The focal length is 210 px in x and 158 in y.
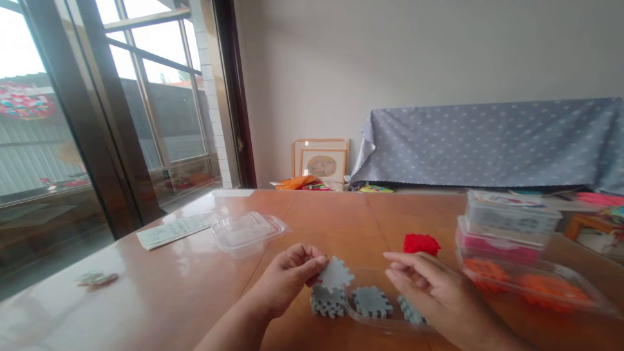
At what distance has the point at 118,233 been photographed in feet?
2.516

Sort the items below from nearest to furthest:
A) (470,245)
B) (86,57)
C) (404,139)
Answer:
(470,245)
(86,57)
(404,139)

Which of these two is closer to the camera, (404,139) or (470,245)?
(470,245)

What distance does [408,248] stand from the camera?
467mm

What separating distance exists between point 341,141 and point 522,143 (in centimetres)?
113.6

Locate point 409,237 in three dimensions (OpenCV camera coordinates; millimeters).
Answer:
(208, 177, 479)

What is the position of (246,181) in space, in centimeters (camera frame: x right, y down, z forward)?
(-56.9, 6.1, 173.9)

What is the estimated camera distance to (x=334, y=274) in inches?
13.52

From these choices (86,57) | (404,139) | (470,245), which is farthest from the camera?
(404,139)

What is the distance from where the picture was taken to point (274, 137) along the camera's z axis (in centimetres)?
180.7

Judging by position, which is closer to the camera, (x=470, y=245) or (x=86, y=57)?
(x=470, y=245)

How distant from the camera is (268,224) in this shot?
0.556m

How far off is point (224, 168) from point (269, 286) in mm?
1729

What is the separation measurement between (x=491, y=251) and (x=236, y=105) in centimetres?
161.5

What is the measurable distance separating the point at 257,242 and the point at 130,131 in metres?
0.759

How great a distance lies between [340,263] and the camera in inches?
13.89

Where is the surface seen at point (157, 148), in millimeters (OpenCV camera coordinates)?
(-2004, -465, 2488)

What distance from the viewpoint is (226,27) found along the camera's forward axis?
3.912 ft

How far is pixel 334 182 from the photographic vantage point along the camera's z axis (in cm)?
166.3

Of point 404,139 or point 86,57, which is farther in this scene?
point 404,139

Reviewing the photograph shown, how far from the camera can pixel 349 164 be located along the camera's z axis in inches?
69.23

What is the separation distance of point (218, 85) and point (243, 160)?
75.3cm

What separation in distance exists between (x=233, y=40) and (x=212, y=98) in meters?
0.528
